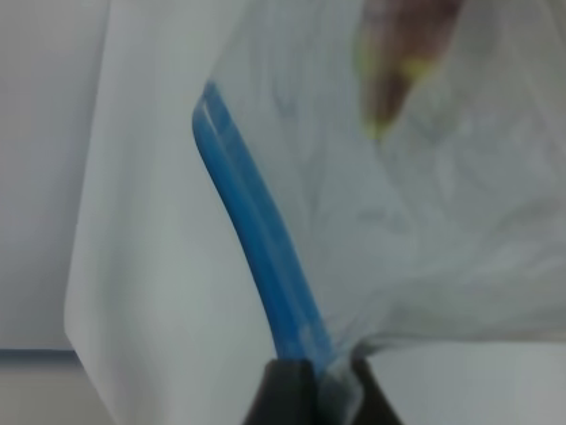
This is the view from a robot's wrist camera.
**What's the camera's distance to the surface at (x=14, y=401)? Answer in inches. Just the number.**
4.3

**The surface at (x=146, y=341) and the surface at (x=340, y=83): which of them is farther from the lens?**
surface at (x=146, y=341)

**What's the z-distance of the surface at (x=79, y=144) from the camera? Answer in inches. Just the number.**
32.4

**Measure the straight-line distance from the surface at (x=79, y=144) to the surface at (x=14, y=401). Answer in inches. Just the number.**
29.1

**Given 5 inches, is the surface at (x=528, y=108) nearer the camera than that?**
no

